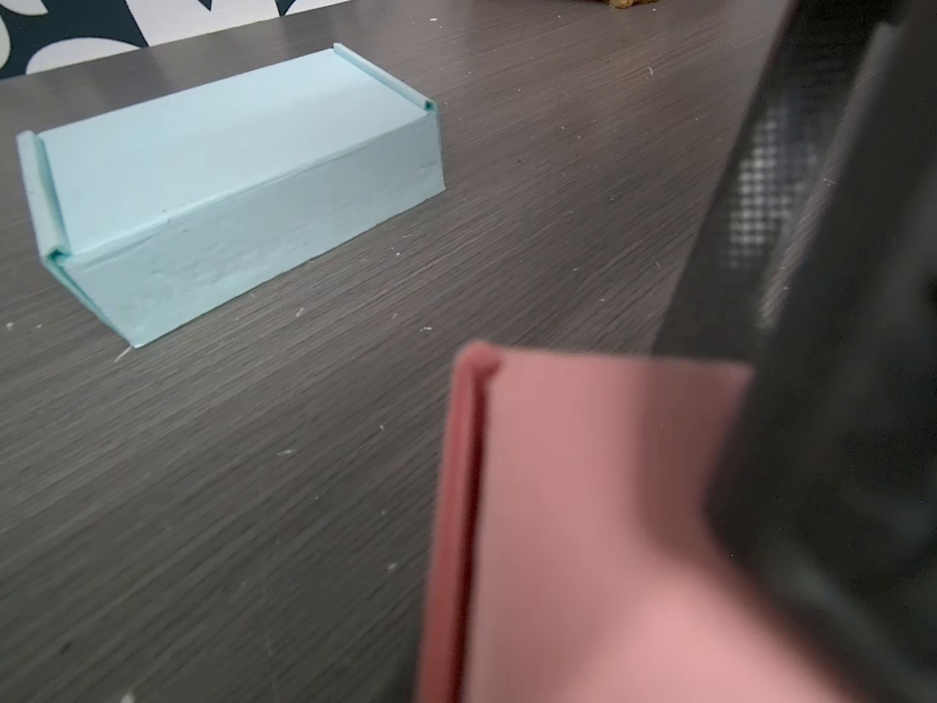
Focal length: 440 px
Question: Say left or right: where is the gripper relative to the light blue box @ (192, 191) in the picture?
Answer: Right.

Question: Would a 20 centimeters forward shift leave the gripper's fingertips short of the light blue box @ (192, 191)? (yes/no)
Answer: No.

